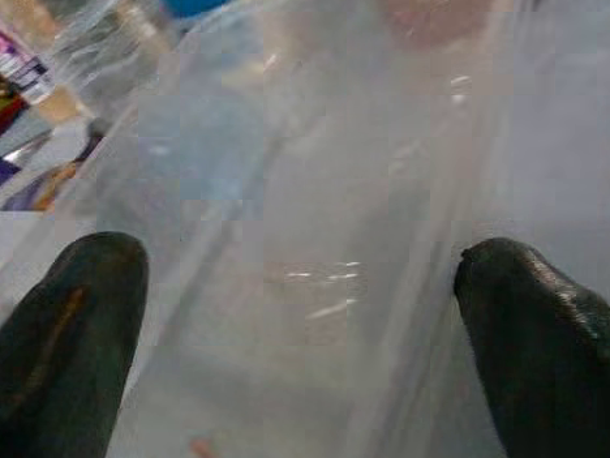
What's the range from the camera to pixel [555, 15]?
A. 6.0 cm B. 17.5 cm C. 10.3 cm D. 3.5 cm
B
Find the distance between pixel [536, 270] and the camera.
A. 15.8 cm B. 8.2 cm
B
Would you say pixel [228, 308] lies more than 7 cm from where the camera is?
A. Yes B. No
A
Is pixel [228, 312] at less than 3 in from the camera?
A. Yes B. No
B
